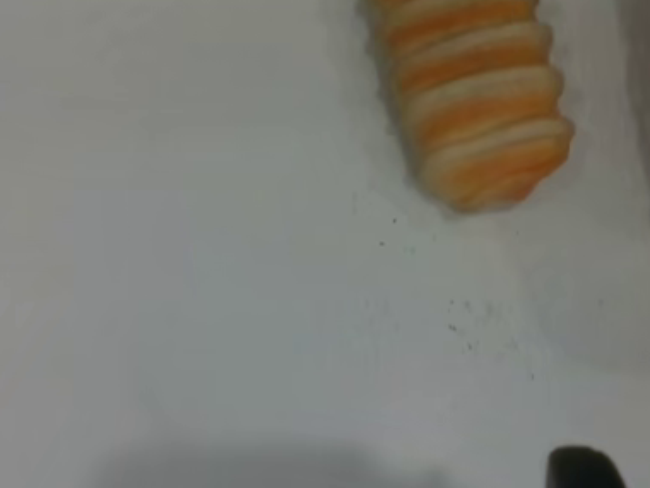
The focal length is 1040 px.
Prompt: what is distance of the loaf seen at (462, 33) to the camera
[a] 244 mm [b] 379 mm
Response: b

Prompt: Please compute the straight-line distance between the spot at pixel (452, 173) and the loaf seen at (462, 33).
[a] 72 mm [b] 51 mm
Response: b

Prompt: Give the depth of the spot at pixel (604, 113) relative to the camera.
[a] 1608 mm [b] 3160 mm [c] 819 mm [d] 417 mm
Response: d

Prompt: Is the spot at pixel (496, 410) nearer than 650 mm to the camera or not?
[a] Yes [b] No
Response: a

Prompt: What's the z-distance of the spot at pixel (72, 245) from the camera?
[a] 192 mm [b] 397 mm
Response: b

Prompt: Let me know the depth of the spot at pixel (452, 173).
[a] 792 mm [b] 377 mm
Response: b

Prompt: How much distance separates the camera from the spot at pixel (585, 60)?
[a] 192 mm [b] 421 mm [c] 926 mm [d] 87 mm
Response: b

